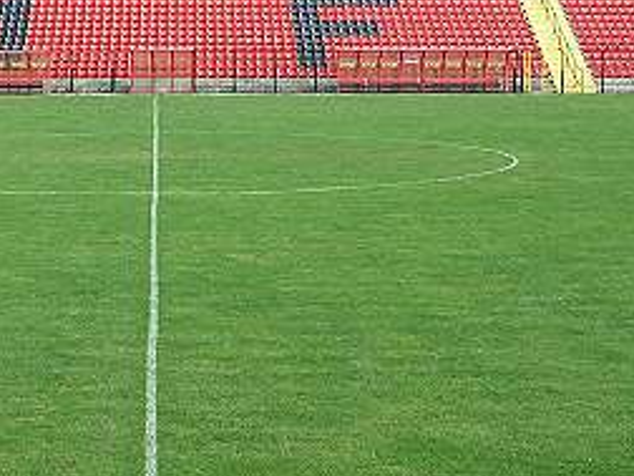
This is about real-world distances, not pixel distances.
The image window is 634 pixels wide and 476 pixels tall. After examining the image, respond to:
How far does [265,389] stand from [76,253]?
26.9 ft

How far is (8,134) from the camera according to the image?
4214cm

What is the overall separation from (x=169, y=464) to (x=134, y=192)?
17113 millimetres

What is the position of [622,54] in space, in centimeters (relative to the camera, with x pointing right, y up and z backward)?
(1091, 660, -6451)

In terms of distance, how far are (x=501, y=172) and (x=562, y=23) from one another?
35.1 metres

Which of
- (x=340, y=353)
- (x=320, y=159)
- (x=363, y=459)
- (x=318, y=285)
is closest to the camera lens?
(x=363, y=459)

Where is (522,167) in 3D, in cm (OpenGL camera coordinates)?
(397, 138, -3493)

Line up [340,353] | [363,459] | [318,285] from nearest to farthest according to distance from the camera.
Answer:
[363,459] → [340,353] → [318,285]

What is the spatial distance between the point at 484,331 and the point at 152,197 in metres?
11.9

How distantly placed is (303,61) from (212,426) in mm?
49342

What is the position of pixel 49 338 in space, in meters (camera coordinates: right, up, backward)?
(-2.78, -1.05, -18.26)

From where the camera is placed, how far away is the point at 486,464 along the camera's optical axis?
44.9 ft

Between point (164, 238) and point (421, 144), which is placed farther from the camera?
point (421, 144)

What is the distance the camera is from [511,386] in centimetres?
1636

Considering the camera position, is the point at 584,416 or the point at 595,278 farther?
the point at 595,278

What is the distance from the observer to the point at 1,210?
28190 mm

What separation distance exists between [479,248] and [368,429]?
10.1 meters

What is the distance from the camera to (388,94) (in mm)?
58181

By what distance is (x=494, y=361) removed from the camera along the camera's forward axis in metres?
17.4

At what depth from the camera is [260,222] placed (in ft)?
88.3

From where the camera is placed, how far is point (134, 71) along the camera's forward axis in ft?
203

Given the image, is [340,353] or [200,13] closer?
[340,353]

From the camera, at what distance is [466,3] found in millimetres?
69232
